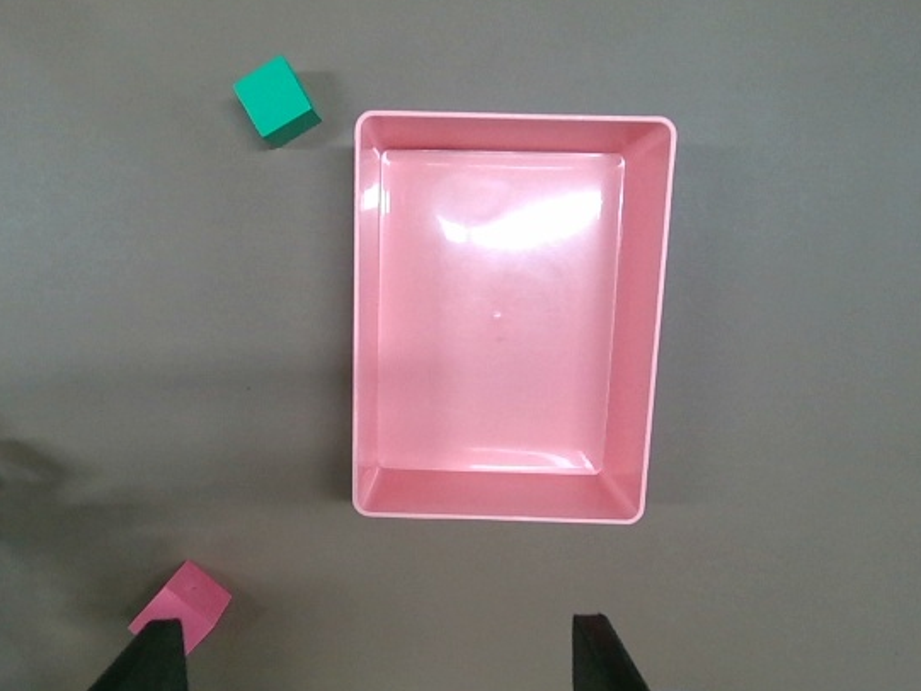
Question: Which side edge, left or right, would the green cube @ (276, 102) leave the frame through if it took the longest horizontal path out?
Answer: Right.

Question: Nudging the green cube @ (276, 102) so it sits nearer the image's vertical centre line means moving it which way, left or right?
Answer: Right.

